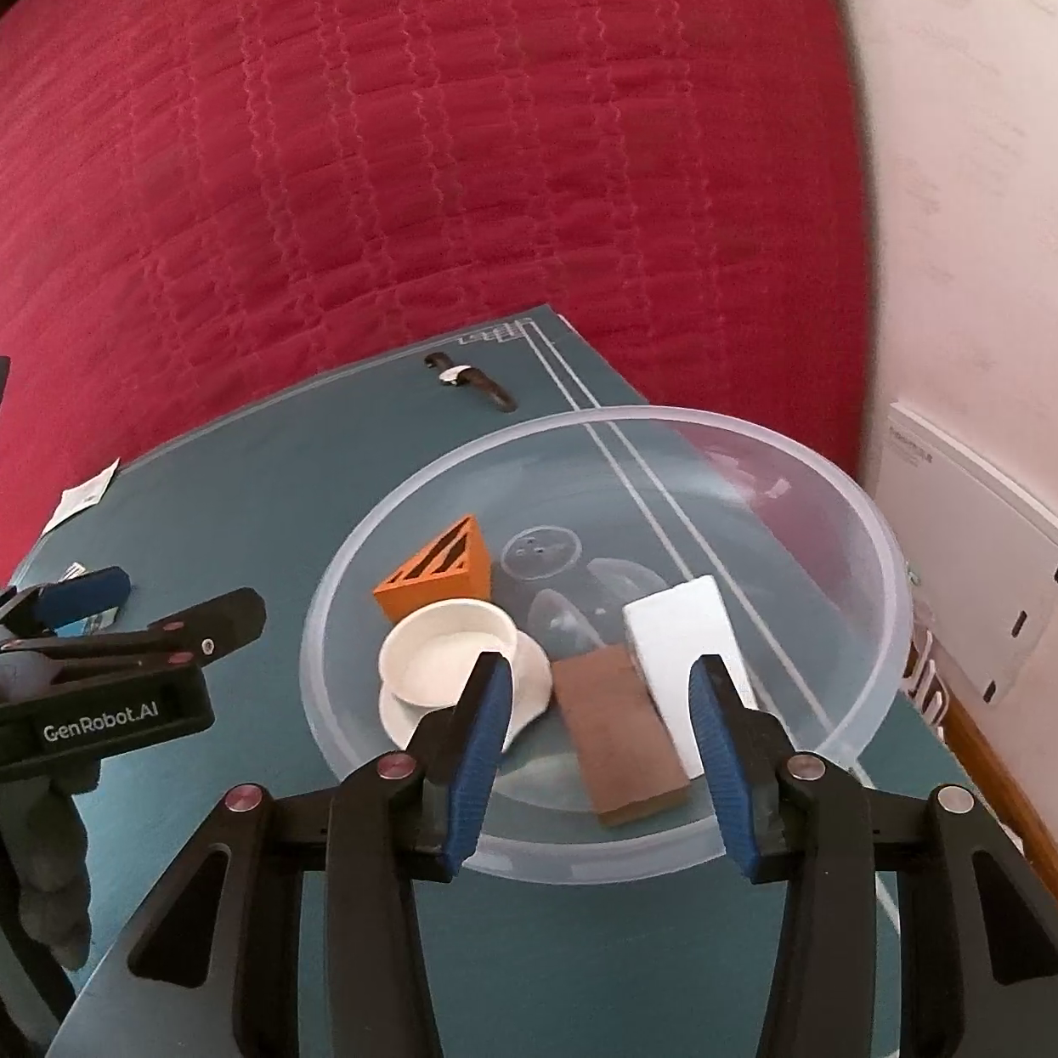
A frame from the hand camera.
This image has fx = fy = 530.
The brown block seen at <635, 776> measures 2.7 centimetres across.
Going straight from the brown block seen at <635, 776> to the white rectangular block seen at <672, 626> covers 4.6 centimetres.
